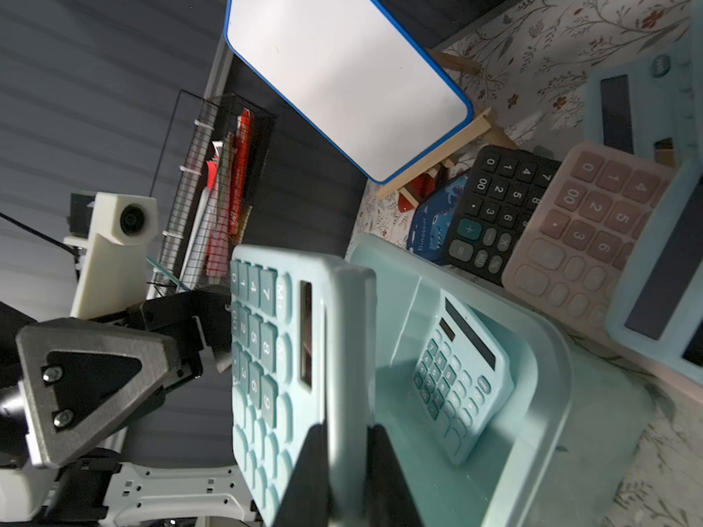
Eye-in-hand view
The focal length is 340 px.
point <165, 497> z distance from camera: 460 millimeters
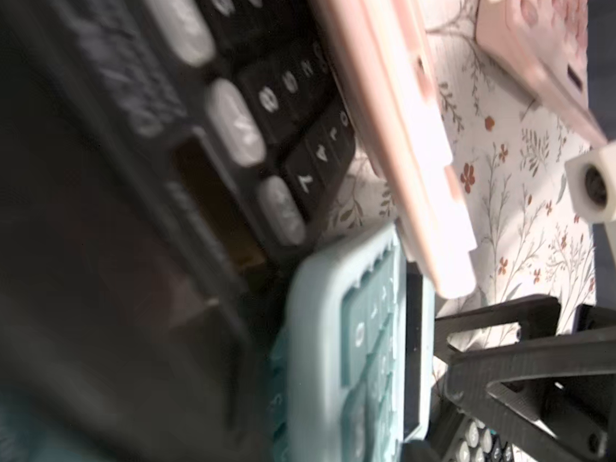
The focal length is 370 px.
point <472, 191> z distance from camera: 229 millimeters
